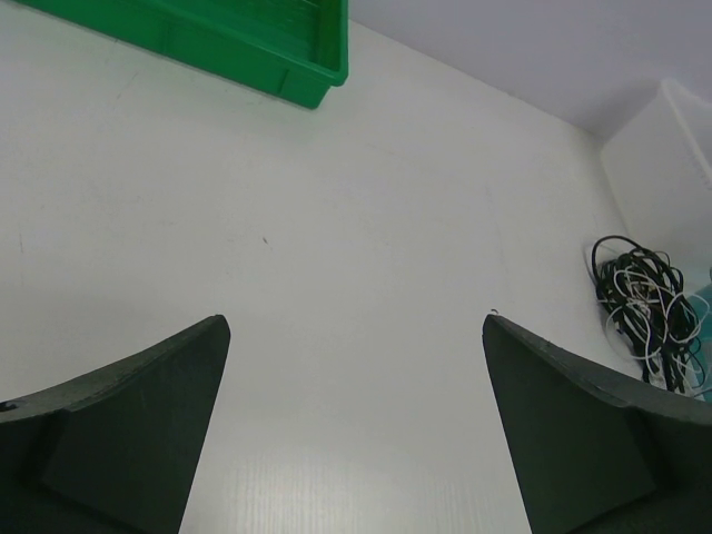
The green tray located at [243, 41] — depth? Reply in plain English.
About 17.3 inches from the camera.
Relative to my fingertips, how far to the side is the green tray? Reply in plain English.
That's 4.0 inches to the left.
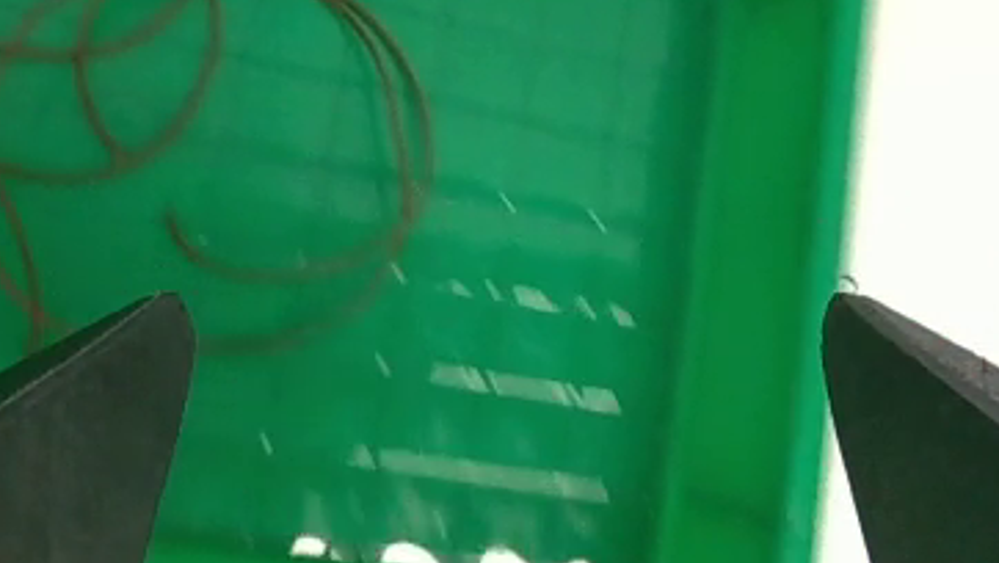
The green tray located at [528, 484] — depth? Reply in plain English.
About 11.9 inches from the camera.
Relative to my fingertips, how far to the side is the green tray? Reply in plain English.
That's 0.6 inches to the right.
